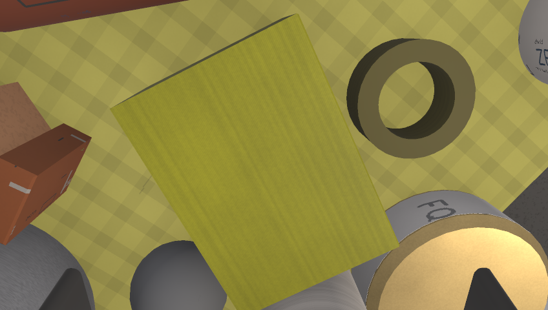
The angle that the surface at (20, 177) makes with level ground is 0 degrees.
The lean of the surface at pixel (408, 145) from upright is 90 degrees.
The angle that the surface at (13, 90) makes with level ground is 90 degrees.
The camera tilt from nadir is 18 degrees.
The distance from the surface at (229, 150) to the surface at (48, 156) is 6.8 cm.
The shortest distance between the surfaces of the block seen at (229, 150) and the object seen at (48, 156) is 3.3 cm.
